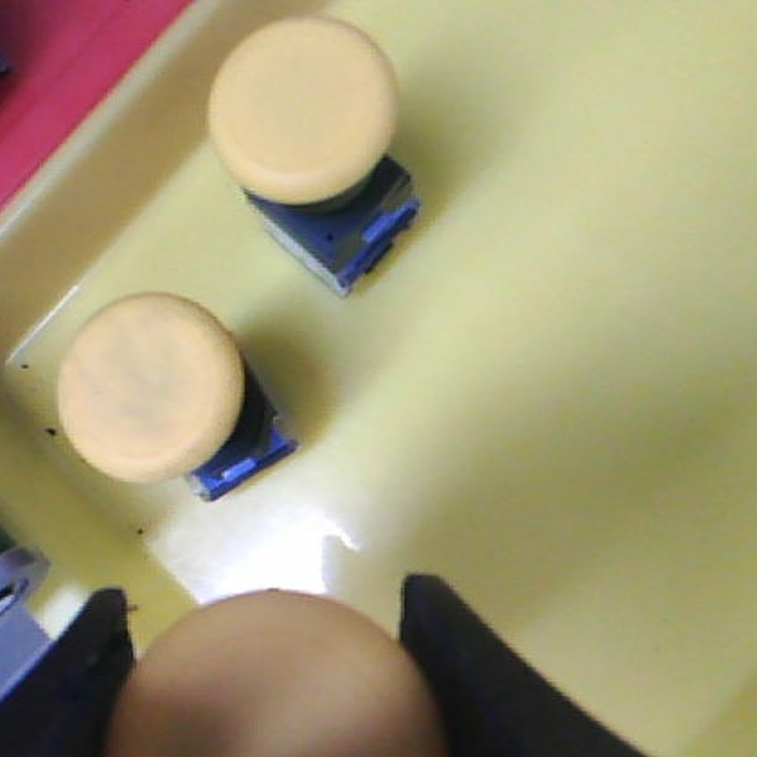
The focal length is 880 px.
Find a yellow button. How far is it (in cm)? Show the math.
Pixel: (302, 99)
Endpoints: (209, 110), (396, 110)
Size in pixels = 396 − 209 = 187 px
True size ≈ 3.7 cm
Depth = focal length × true size ÷ size in pixels = 880 × 3.7 ÷ 187 = 17.4 cm
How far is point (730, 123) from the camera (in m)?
0.232
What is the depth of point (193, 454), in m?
0.171
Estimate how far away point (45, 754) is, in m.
0.076
